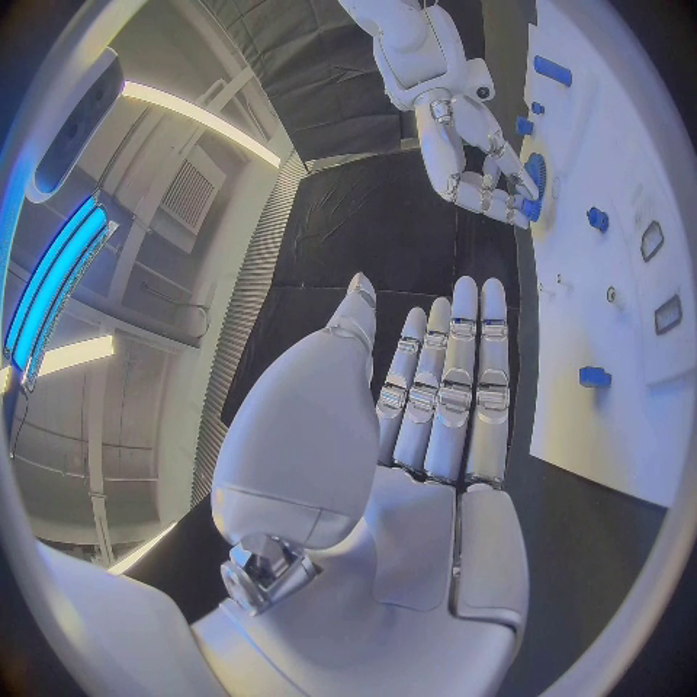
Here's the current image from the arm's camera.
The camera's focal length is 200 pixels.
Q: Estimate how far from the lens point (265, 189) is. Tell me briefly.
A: Its depth is about 1.73 meters.
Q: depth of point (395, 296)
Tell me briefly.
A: That's 0.80 meters.
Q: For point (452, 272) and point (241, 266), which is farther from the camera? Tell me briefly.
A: Probably point (241, 266).
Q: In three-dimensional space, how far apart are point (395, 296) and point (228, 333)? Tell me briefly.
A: Estimated: 1.27 meters.
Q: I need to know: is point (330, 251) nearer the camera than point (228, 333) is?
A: yes
